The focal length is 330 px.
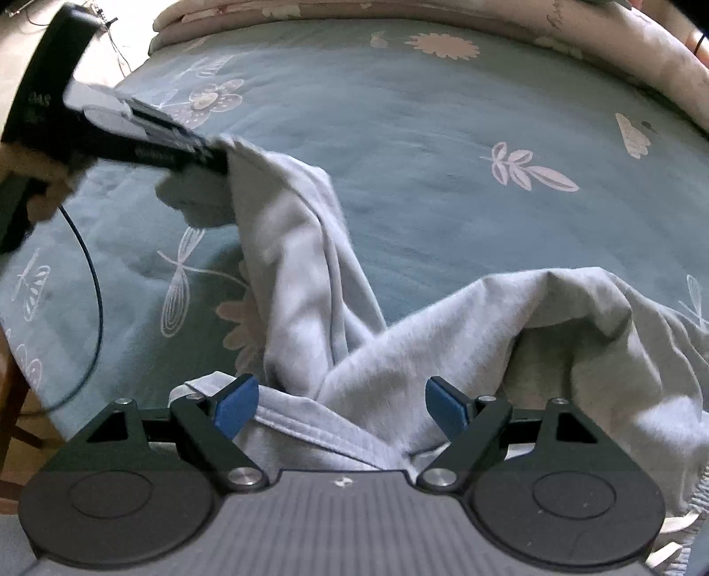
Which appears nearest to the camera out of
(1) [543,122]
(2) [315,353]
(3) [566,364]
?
(2) [315,353]

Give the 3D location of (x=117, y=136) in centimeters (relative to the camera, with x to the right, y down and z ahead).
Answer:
(-12.5, -9.3, 13.0)

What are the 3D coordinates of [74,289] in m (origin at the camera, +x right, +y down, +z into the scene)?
(-0.387, -0.027, 0.353)

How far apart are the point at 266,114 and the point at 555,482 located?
0.518 metres

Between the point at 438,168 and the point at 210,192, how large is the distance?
0.238 m

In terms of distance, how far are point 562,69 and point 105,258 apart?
85.7 centimetres

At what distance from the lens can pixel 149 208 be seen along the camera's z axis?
379mm

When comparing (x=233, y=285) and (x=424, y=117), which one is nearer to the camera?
(x=233, y=285)

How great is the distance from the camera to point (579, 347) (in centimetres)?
20.5

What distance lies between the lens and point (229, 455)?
64 mm

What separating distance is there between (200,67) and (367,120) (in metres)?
0.532

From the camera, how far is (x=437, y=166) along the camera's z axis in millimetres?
333

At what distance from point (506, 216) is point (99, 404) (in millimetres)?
477

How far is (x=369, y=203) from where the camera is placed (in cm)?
32.4

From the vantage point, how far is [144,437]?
64mm

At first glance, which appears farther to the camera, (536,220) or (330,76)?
(330,76)

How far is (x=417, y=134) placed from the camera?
36.0 centimetres

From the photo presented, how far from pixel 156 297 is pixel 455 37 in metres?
0.715

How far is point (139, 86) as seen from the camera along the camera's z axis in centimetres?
63.0

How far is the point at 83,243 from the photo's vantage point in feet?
1.263

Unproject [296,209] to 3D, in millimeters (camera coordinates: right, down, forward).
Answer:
(-33, -66, 213)

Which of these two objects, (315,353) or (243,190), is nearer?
(315,353)

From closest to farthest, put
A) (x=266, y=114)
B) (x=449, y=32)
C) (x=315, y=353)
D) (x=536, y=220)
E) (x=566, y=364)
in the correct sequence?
1. (x=315, y=353)
2. (x=566, y=364)
3. (x=536, y=220)
4. (x=266, y=114)
5. (x=449, y=32)
